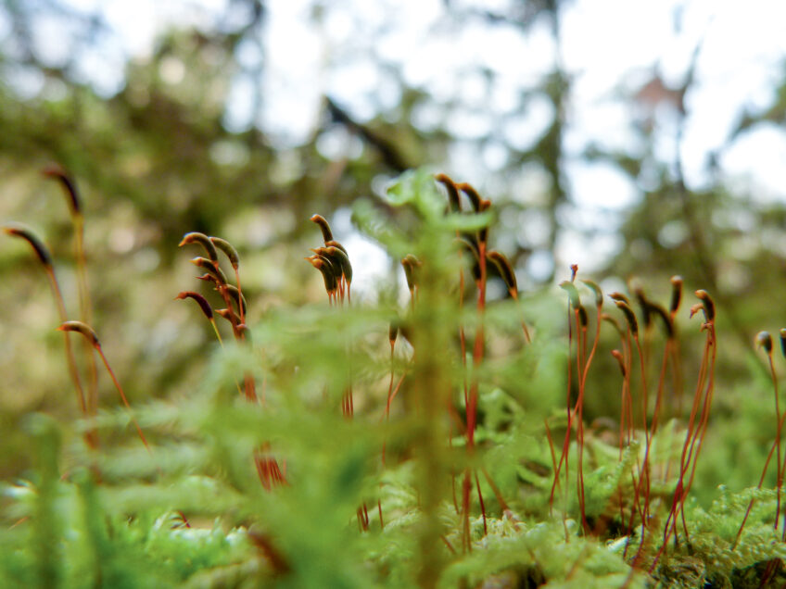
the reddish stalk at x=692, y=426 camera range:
3.2cm
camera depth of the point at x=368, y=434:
1.9cm
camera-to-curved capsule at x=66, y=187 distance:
3.1cm
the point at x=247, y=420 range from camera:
1.9cm
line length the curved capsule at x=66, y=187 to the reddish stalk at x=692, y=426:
3.5cm
